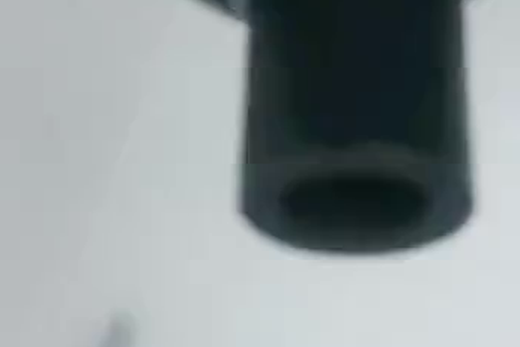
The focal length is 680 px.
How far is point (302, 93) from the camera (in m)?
0.101
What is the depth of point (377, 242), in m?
0.117
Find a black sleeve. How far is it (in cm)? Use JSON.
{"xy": [356, 56], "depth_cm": 10.1}
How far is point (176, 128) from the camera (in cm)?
33.4
